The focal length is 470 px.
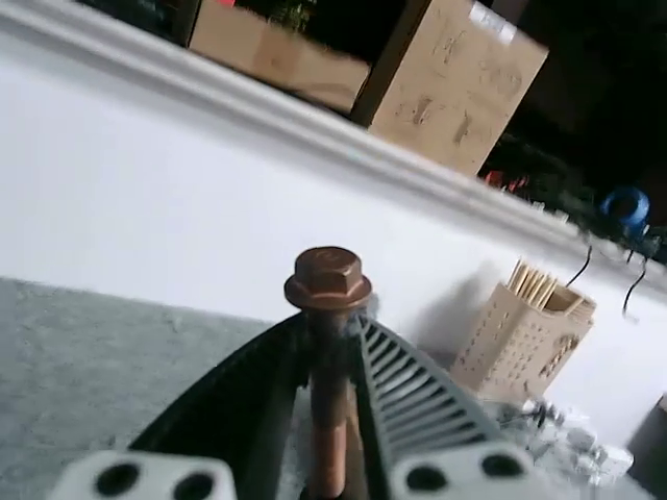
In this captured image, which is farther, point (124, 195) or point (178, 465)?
point (124, 195)

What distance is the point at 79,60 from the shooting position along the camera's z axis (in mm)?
398

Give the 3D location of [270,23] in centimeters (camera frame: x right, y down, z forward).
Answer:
(-5.6, -20.3, 42.4)

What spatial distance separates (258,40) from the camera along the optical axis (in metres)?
0.43

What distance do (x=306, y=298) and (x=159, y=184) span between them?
0.40 metres

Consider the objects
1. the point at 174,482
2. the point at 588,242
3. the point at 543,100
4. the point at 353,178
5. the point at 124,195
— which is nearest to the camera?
the point at 174,482

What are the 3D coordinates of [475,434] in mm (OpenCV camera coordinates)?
(25, 32, 81)

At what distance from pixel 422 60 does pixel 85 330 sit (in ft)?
1.44

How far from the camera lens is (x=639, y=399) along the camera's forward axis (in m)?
0.96

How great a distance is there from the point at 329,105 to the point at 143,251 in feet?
0.81

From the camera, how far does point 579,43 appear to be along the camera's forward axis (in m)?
0.74

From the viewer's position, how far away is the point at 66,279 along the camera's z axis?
0.48 m

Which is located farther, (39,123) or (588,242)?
(588,242)

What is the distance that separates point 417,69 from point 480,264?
11.80 inches

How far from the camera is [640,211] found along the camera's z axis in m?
0.78

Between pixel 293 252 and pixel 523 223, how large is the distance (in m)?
0.32

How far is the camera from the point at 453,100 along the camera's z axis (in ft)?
1.80

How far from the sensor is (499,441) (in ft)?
0.26

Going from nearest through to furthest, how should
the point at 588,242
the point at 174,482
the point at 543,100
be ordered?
the point at 174,482 → the point at 588,242 → the point at 543,100

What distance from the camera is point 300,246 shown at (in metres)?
0.56

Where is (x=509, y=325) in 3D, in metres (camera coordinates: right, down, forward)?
(0.225, 0.096, 0.601)

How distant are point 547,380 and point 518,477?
645 millimetres

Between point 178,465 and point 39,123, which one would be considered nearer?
point 178,465
